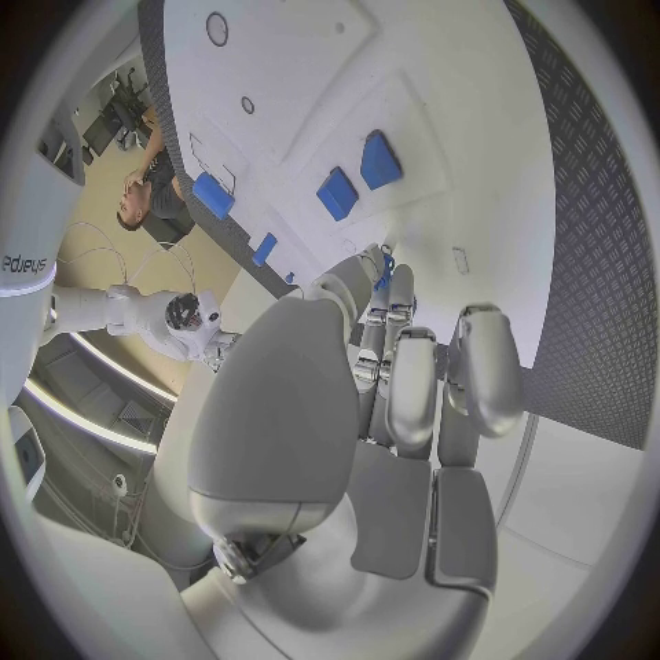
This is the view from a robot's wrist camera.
which is deeper pixel (261, 252) or pixel (385, 149)
pixel (261, 252)

Of pixel (480, 204) and pixel (253, 204), which one is farther from the camera?
pixel (253, 204)

What's the distance to pixel (340, 256) from the camera position in centimeters? Number only.
19.1

Can you tell how far pixel (480, 217) is from the camera in centimeters? Number only.
7.9

Quick one: depth of pixel (444, 189) in centimeters? Number only.
7.6

Roughly how far is pixel (385, 149) from pixel (444, 189) in the actual scene in centimeters? Number only.
3.4

